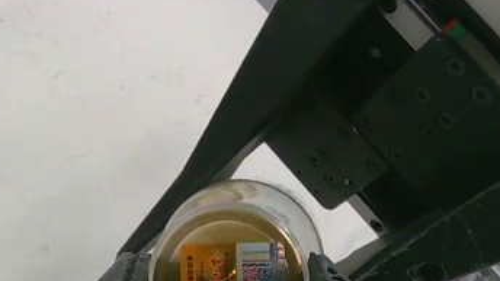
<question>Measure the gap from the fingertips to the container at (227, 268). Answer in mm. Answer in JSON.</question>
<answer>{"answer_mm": 11}</answer>
